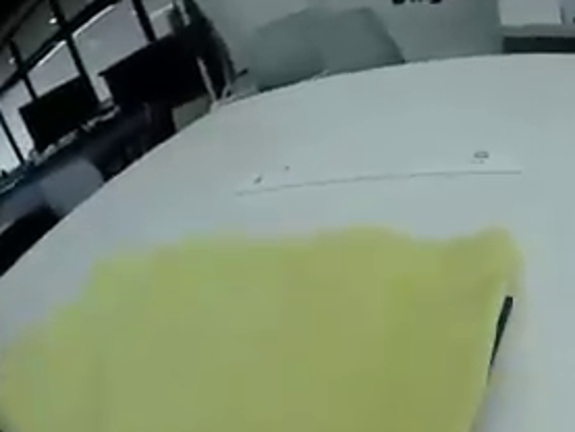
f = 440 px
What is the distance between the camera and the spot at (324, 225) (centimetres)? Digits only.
33.7
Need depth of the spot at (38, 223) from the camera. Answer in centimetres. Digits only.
234.9
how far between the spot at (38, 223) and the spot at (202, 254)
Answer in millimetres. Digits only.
2461
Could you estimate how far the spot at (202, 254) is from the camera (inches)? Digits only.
13.7
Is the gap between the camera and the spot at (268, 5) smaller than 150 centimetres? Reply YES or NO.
NO
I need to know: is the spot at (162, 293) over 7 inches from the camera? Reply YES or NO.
YES
